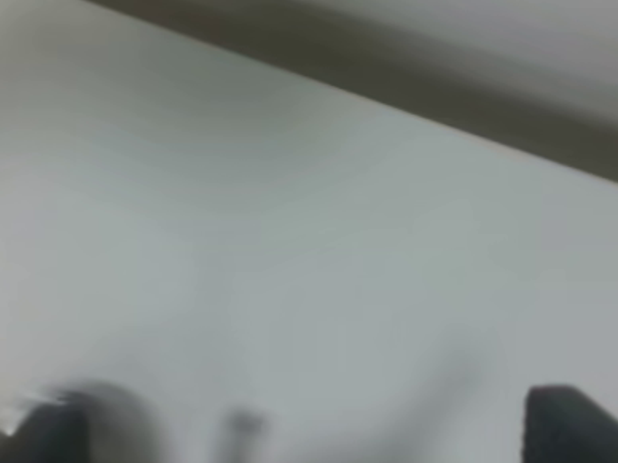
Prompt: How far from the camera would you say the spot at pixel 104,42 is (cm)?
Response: 49.5 cm.

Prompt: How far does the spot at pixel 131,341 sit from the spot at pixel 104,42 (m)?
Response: 0.173 m.

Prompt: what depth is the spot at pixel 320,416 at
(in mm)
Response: 345 mm.

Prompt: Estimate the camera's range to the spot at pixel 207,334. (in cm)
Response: 38.4 cm.

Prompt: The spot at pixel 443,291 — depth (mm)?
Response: 337 mm.

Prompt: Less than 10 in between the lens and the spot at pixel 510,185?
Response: No.

